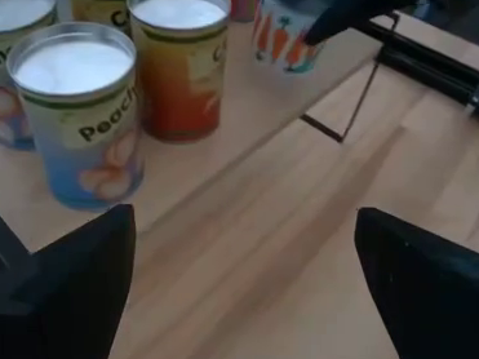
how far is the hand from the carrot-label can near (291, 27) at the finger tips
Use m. Approximately 0.236 metres.
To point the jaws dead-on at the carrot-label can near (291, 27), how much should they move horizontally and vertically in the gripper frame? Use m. Right: 0.045 metres, then up: 0.040 metres.
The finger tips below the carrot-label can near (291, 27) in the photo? Yes.
